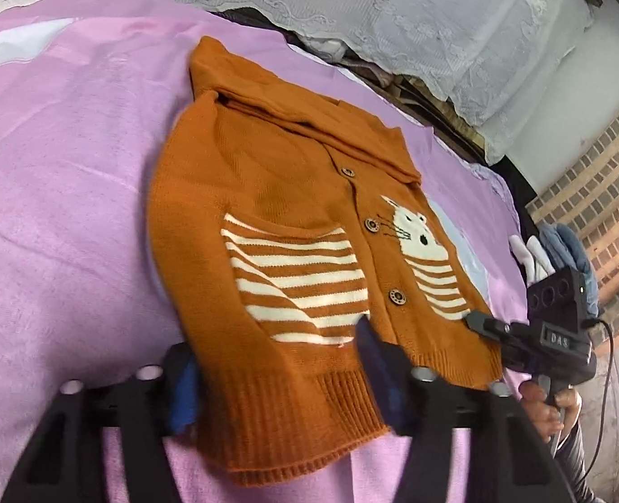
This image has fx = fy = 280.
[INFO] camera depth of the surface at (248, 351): 10 centimetres.
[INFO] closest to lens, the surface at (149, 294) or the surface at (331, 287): The surface at (149, 294).
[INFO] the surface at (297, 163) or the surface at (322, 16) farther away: The surface at (322, 16).
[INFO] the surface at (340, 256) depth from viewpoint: 17 centimetres.
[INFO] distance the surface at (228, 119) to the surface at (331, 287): 15 centimetres.
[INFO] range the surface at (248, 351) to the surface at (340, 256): 9 centimetres.
